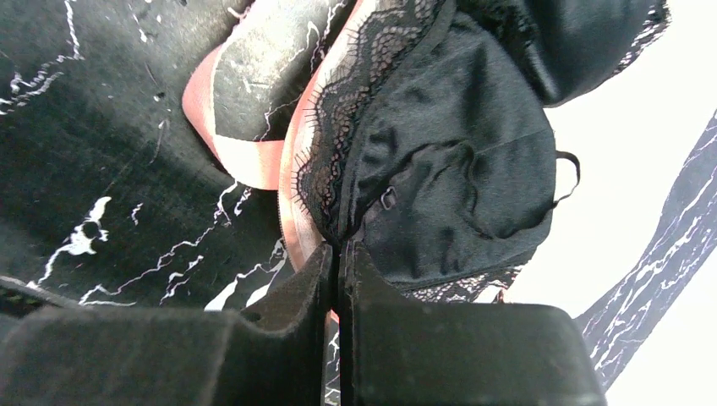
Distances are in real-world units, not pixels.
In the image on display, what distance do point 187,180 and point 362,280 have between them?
9.4 cm

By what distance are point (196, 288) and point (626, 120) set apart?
0.300m

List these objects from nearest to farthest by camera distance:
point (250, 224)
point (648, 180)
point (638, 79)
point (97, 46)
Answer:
point (97, 46) < point (250, 224) < point (638, 79) < point (648, 180)

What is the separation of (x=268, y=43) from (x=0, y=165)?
10.2 cm

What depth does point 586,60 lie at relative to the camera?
0.164 metres

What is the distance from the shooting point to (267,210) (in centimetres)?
17.2

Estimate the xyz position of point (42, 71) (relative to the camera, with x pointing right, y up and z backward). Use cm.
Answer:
(-10.3, 4.4, -11.9)

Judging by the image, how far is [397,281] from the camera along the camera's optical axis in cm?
16.7

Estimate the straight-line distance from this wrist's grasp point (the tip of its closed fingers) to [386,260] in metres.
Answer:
0.026

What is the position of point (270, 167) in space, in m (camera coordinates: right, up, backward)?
(-0.038, 0.017, -0.160)

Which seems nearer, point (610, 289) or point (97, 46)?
point (97, 46)

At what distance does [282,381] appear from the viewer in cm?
5.6

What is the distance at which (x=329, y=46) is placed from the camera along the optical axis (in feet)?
0.521

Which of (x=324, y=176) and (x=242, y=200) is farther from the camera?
(x=242, y=200)

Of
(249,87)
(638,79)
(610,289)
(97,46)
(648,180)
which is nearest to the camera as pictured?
(97,46)

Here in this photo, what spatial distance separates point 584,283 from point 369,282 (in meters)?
0.301

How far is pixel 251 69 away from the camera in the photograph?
0.147 m

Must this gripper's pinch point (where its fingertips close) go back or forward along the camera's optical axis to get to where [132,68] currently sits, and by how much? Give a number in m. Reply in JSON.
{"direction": "back", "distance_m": 0.020}

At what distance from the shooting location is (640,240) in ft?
1.122

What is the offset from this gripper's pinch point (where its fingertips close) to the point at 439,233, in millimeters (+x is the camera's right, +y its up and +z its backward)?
(45, 5, -20)

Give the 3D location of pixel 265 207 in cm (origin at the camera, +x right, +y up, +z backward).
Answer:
(-4.4, 0.0, -17.1)

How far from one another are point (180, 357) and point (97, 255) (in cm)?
14.5

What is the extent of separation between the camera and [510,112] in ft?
0.531

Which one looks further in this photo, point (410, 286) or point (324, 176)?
point (410, 286)

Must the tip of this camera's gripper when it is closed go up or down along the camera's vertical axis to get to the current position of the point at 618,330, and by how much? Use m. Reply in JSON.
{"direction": "down", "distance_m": 0.127}

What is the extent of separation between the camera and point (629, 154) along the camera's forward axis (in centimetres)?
27.8

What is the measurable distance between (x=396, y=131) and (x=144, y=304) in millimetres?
132
